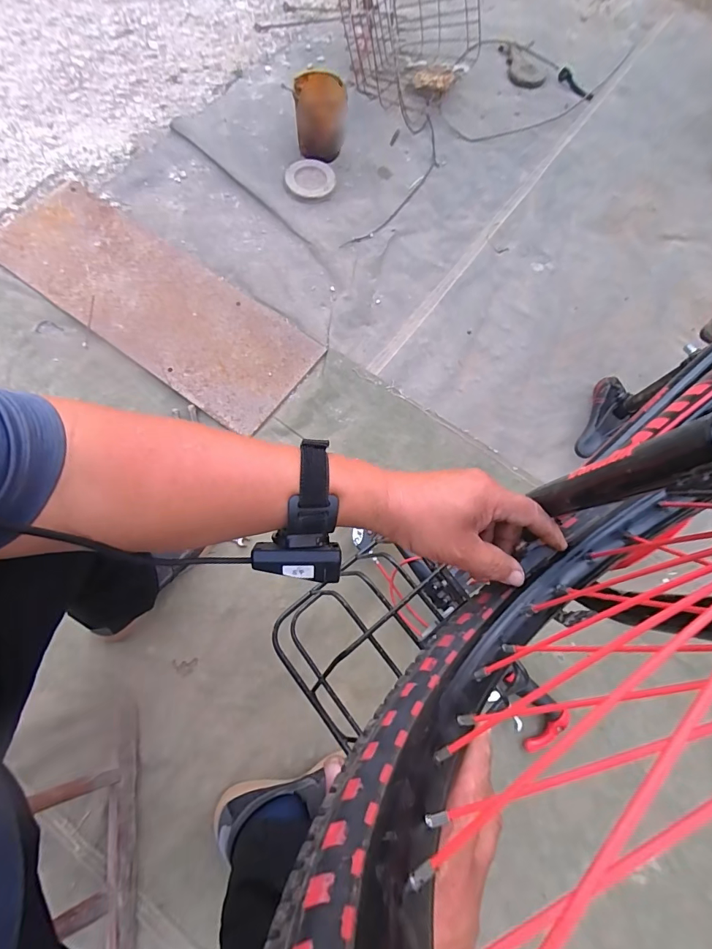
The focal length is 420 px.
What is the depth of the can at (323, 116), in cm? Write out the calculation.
Endpoints: (319, 70), (319, 161)
Real size: about 21.4 cm
Apparent size = 161 - 70 = 91 px
Depth = focal length * real size / apparent size = 420 * 21.4 / 91 = 98.8 cm
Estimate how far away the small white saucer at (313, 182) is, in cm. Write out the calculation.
Endpoints: (283, 179), (336, 179)
Real size: about 12.8 cm
Apparent size = 336 - 283 = 53 px
Depth = focal length * real size / apparent size = 420 * 12.8 / 53 = 101.4 cm
